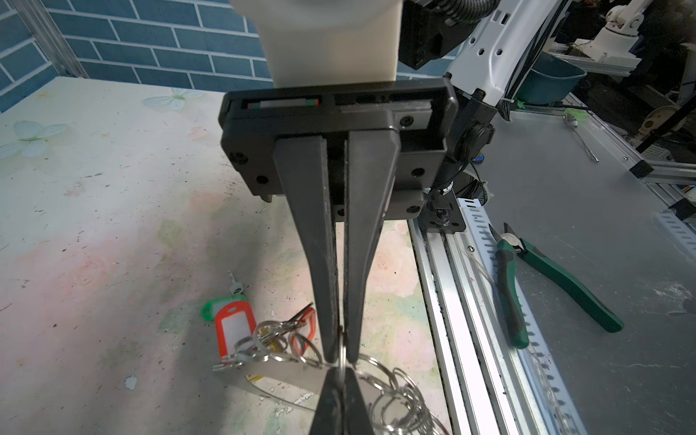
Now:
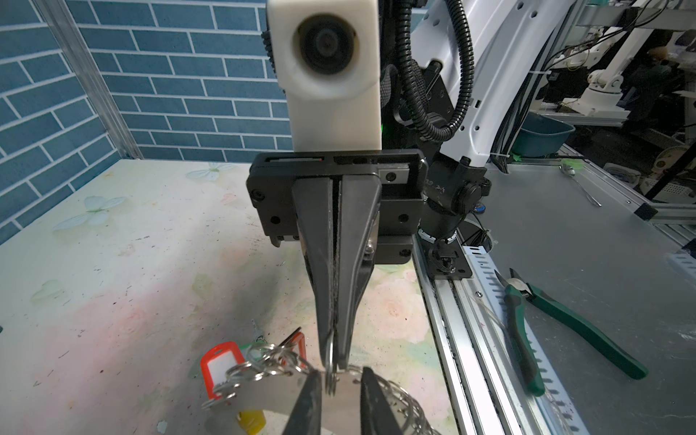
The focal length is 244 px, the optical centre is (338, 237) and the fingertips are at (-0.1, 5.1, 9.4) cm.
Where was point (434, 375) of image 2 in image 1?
[421, 328]
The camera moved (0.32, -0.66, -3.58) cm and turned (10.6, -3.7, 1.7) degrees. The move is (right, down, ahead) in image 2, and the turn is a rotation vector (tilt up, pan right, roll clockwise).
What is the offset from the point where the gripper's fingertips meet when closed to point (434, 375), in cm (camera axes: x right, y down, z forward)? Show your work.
In image 1: (421, 328)
Lens distortion: small, but non-square pixels can throw off triangulation
Depth: about 29.4 cm
Right of the camera: about 11.5 cm
Down from the camera: about 15.5 cm
From the fingertips = (right, down, depth) - fingertips = (11.5, 15.5, 29.4) - (-0.1, 5.1, 9.4) = (11.6, 10.4, 20.0) cm
If I closed now, would that point be between the fingertips? no
